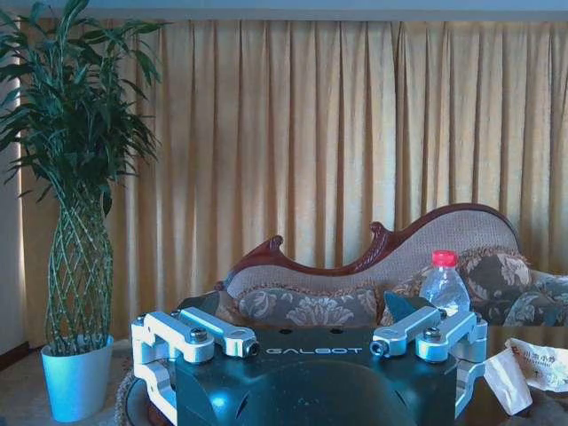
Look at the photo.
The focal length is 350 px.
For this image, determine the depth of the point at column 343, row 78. 245.4 cm
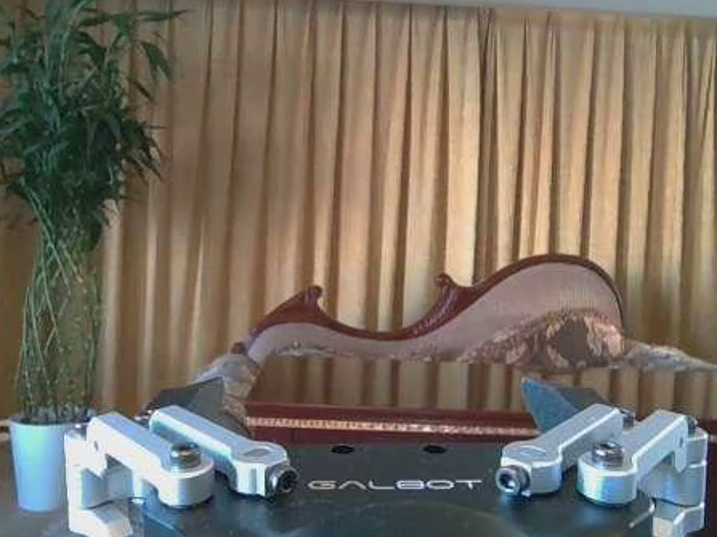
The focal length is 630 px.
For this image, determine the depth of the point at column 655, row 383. 143.5 cm
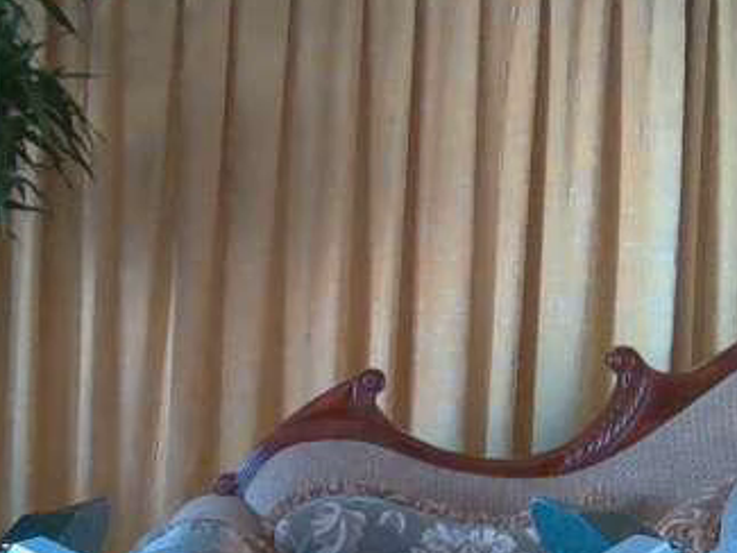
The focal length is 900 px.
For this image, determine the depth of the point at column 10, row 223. 253.4 cm
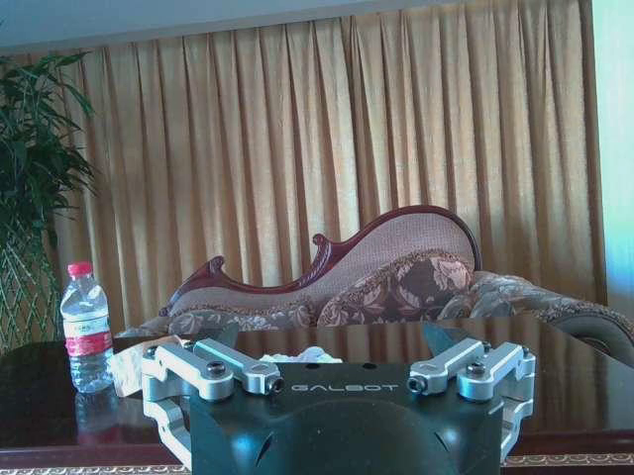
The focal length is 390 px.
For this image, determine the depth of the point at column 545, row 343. 66.8 cm
